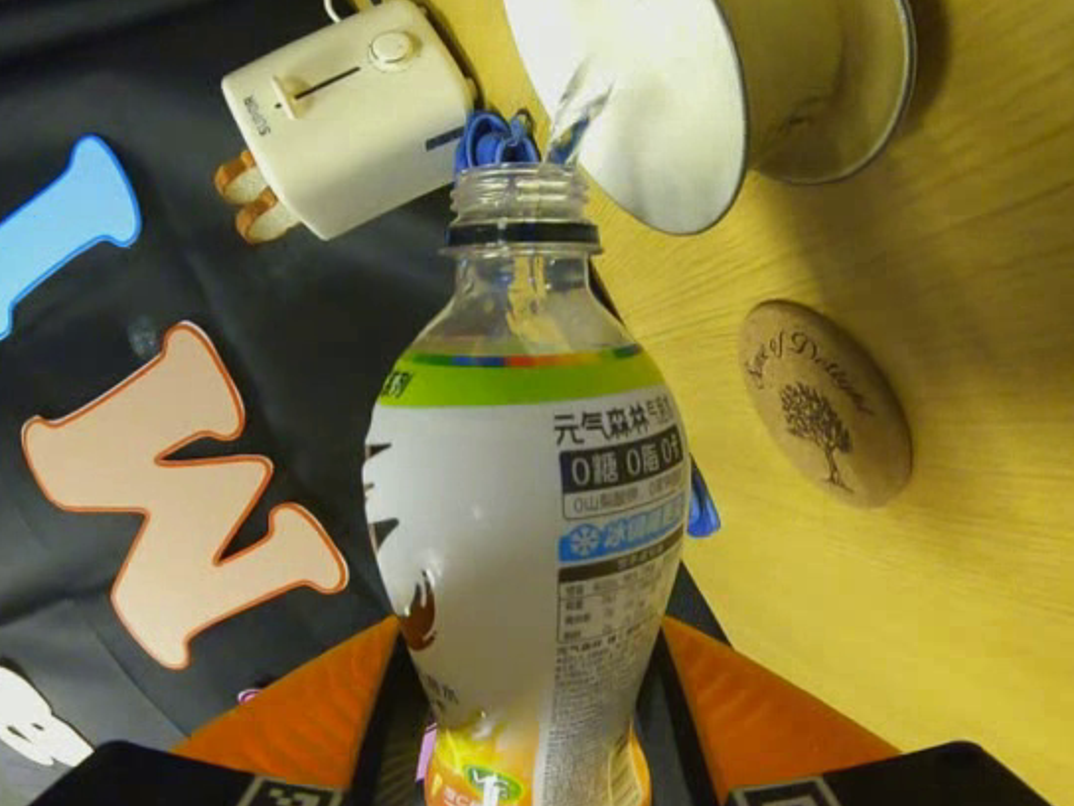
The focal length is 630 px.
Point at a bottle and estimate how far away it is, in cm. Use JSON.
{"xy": [526, 449], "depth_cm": 9.1}
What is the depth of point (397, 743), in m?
0.092
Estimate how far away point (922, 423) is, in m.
0.164
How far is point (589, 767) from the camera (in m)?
0.105
